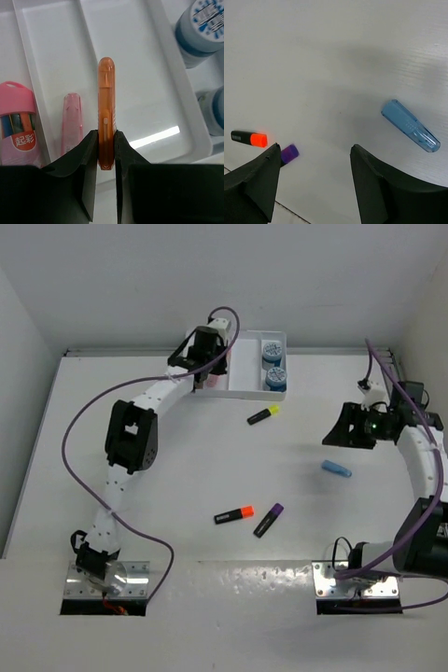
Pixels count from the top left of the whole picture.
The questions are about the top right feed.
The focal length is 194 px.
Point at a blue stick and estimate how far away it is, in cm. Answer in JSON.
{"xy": [410, 125], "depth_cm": 24.5}
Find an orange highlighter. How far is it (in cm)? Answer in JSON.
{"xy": [249, 138], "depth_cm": 40.4}
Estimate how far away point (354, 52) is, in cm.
27.6
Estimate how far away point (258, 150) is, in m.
0.417
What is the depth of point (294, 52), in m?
0.326
